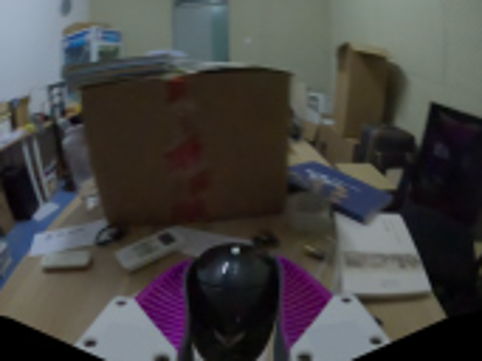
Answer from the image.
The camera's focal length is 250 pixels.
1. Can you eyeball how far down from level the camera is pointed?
25°
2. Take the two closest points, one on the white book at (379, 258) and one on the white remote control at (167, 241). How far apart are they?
29 cm
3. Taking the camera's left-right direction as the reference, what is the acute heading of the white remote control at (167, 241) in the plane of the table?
45°
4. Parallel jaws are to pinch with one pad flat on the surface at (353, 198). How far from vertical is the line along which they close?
6°
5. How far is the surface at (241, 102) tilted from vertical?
0°
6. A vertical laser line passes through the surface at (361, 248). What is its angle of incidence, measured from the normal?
1°
